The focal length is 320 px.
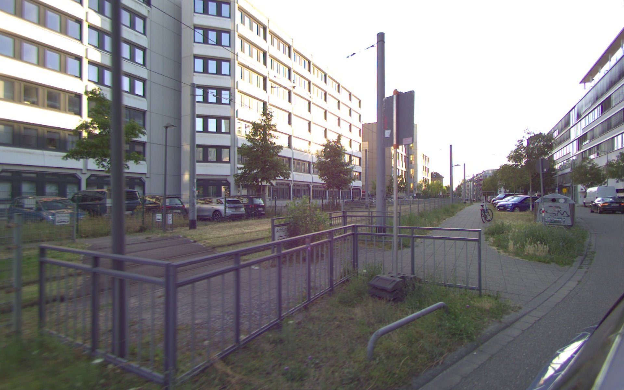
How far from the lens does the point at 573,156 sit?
7250 cm

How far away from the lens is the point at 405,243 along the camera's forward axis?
9.33m

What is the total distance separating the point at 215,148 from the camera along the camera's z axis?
35666mm

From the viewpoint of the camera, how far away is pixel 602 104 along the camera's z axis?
54139mm

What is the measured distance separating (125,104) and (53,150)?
99.6 feet

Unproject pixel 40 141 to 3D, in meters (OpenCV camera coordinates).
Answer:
(-21.35, -3.81, 25.74)

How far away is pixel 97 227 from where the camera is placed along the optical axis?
502 inches

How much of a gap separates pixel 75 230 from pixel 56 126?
64.4 ft

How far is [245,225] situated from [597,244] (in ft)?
45.8

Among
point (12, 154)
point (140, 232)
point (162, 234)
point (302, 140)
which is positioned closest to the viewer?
point (162, 234)

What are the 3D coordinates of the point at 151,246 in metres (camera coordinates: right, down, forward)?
(-4.65, 1.59, 9.62)

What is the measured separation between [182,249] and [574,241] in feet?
35.1

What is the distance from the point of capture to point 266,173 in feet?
78.9

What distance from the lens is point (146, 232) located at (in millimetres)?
13221

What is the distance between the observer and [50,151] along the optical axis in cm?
2612

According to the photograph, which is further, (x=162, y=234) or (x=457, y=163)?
(x=457, y=163)

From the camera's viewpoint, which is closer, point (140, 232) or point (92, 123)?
point (140, 232)

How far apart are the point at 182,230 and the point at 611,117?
65.8 metres

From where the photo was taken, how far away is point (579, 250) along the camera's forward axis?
27.5ft

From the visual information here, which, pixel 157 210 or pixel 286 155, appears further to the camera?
pixel 286 155

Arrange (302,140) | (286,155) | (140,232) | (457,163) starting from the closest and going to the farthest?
(140,232) < (457,163) < (286,155) < (302,140)

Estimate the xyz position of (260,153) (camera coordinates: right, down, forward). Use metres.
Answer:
(-3.71, -2.86, 25.29)

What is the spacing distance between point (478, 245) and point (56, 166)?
102 feet
